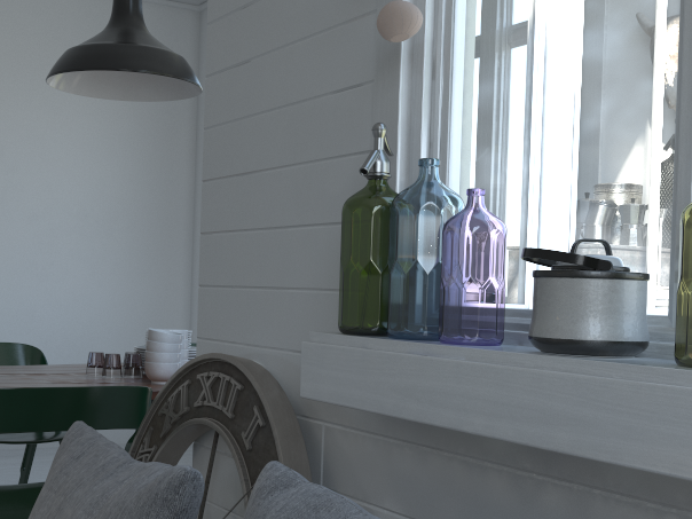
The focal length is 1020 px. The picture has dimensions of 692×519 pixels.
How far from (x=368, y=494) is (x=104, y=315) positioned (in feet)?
20.8

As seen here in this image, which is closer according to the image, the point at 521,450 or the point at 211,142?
the point at 521,450

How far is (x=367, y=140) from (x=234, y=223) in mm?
635

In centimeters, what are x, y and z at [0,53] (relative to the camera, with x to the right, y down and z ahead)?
(-264, -158, 770)

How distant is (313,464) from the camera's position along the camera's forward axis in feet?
7.56

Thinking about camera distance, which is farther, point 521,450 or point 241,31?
point 241,31

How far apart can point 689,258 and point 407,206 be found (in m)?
2.23

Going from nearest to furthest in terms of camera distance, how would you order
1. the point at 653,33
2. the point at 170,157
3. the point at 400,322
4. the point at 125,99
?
the point at 653,33, the point at 125,99, the point at 400,322, the point at 170,157

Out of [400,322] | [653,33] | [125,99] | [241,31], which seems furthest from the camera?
[400,322]

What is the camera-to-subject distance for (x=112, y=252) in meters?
8.17

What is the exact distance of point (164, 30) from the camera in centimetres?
844

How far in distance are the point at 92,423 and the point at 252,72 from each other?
1213mm

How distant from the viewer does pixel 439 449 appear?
1.93 metres

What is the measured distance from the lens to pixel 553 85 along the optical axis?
182 cm

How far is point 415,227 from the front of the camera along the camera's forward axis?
8.11m

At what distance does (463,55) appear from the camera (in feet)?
6.67

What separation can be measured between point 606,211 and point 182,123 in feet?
23.4

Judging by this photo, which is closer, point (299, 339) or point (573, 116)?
point (573, 116)

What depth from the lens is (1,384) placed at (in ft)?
11.9

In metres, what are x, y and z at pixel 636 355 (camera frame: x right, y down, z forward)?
(0.44, 0.15, 1.58)

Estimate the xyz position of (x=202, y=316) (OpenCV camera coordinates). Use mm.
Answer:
(-405, 161, 2838)

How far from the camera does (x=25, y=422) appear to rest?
2.97 metres

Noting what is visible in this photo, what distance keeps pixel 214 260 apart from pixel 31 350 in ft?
8.86
